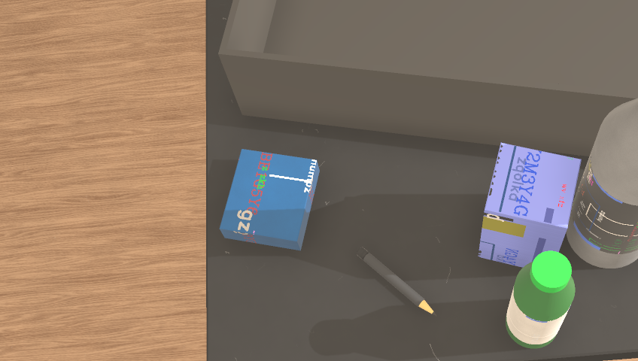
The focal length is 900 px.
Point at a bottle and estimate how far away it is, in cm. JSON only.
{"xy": [540, 300], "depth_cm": 71.4}
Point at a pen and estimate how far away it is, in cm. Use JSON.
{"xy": [394, 280], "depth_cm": 85.4}
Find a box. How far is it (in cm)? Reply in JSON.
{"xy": [527, 204], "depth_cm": 75.4}
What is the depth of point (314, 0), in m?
1.01
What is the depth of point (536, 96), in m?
0.81
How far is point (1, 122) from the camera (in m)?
1.90
